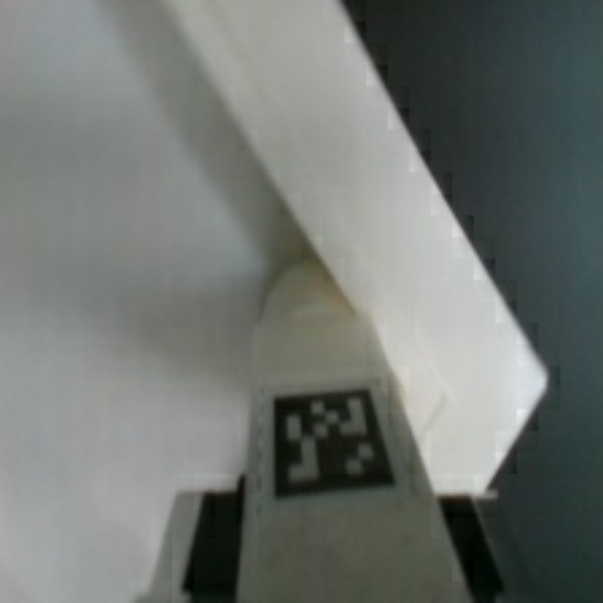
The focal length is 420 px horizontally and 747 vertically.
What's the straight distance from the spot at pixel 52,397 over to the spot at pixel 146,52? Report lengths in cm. 7
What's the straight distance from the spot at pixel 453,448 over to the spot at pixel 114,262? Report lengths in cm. 11
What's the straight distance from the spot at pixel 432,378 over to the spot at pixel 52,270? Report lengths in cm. 12
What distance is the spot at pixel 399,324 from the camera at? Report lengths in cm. 11
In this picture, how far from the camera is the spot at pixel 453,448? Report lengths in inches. 5
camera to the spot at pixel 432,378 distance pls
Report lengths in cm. 12
